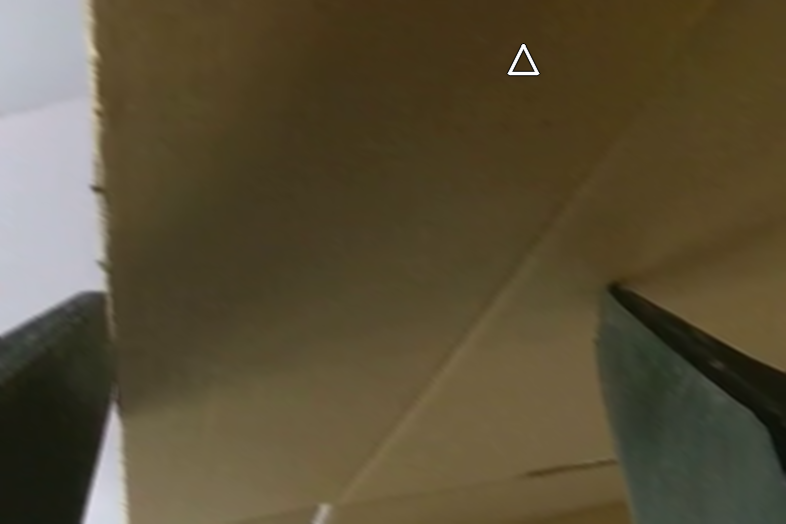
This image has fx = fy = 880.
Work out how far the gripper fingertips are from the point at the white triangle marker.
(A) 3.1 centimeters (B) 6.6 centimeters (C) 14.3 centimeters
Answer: (B) 6.6 centimeters
